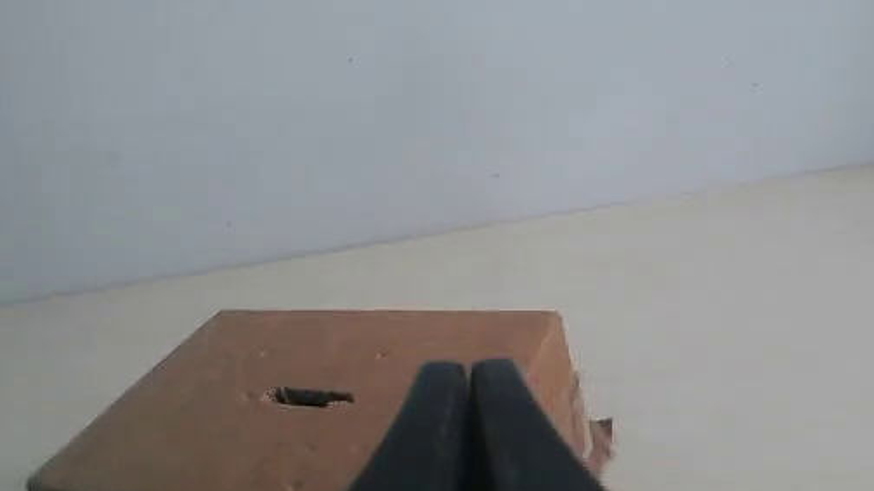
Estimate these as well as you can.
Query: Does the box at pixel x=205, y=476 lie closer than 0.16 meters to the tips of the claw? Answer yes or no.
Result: no
